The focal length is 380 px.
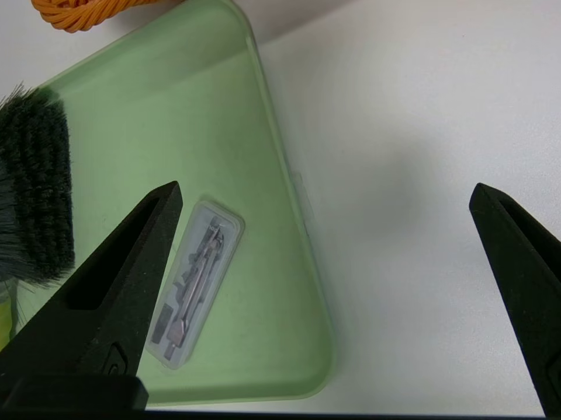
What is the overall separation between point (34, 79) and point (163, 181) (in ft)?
0.525

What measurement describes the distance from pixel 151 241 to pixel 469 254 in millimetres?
176

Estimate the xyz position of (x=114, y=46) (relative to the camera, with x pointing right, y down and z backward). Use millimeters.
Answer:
(-122, -120, -281)

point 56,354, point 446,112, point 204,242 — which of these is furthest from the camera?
point 204,242

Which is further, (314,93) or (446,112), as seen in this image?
(314,93)

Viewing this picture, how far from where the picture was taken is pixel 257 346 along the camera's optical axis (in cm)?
26.2

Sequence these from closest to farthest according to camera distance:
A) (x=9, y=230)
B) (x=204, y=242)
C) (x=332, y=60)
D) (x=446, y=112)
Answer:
1. (x=446, y=112)
2. (x=332, y=60)
3. (x=204, y=242)
4. (x=9, y=230)

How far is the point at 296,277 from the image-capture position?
9.68 inches

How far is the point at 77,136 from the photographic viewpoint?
0.312 metres

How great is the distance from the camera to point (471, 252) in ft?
0.673

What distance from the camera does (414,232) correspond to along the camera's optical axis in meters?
0.216

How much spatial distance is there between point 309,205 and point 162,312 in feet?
0.443

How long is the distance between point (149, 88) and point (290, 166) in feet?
0.407

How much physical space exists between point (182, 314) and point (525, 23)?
26.9cm

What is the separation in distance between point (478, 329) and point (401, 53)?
161 millimetres

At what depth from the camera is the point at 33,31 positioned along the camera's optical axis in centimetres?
32.4

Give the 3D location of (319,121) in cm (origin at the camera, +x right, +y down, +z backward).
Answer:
(2.4, -5.4, -23.3)

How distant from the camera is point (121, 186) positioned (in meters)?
0.298

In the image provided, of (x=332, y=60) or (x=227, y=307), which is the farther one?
(x=227, y=307)

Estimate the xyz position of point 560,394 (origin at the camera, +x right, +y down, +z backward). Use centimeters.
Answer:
(5.6, 3.7, -7.3)

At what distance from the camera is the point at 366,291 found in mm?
230

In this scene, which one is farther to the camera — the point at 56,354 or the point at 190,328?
the point at 190,328

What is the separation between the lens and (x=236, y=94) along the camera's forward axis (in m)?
0.252
